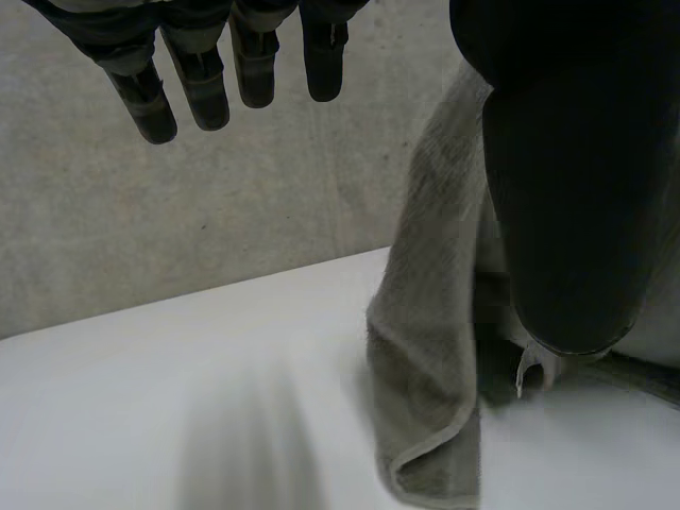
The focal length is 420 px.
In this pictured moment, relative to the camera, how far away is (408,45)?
645 millimetres

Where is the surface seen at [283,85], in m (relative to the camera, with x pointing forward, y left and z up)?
(0.614, 0.085, 0.256)

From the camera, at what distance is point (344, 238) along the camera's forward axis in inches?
27.98

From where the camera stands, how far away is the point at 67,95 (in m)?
0.545

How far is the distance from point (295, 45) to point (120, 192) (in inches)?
13.04

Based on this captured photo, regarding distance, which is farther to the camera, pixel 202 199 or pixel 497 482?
pixel 202 199

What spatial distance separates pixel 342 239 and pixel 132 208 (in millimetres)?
327

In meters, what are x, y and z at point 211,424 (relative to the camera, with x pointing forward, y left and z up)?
(0.415, 0.129, -0.166)

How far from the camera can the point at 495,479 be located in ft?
0.998

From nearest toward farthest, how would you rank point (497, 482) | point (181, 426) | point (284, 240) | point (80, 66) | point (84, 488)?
1. point (497, 482)
2. point (84, 488)
3. point (181, 426)
4. point (80, 66)
5. point (284, 240)

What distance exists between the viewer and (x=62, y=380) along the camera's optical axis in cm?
49.2

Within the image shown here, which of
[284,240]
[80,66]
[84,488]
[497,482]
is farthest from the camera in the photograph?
[284,240]

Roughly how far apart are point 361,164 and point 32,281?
52.3cm

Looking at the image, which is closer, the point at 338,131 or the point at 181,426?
the point at 181,426

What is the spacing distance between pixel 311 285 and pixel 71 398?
33.3 centimetres

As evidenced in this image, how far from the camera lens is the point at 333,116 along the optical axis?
646 millimetres

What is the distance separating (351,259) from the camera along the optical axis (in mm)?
706

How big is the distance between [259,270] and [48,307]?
315 millimetres

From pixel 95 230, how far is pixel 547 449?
2.029ft

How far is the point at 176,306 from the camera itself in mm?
628

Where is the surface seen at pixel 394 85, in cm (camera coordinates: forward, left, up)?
(65.8, -8.5, 27.4)

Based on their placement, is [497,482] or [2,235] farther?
[2,235]

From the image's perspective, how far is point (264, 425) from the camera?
402mm
